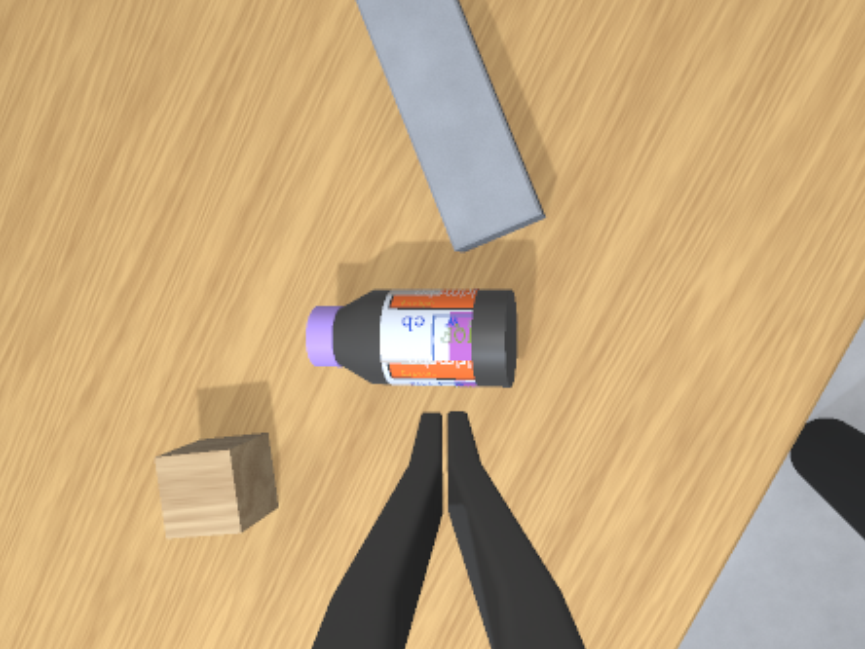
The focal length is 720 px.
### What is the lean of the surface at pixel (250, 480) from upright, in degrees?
Approx. 0 deg

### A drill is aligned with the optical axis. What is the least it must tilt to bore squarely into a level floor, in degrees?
Approx. 14 deg

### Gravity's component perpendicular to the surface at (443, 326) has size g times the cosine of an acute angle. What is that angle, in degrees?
Approx. 17 deg

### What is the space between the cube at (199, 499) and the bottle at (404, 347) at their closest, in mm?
Approx. 55 millimeters

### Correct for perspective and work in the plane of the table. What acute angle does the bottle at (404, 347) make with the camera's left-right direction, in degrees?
Approx. 0 deg

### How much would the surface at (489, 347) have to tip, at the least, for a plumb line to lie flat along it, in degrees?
Approx. 83 deg

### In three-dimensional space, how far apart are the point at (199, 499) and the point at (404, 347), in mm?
Approx. 131 millimeters

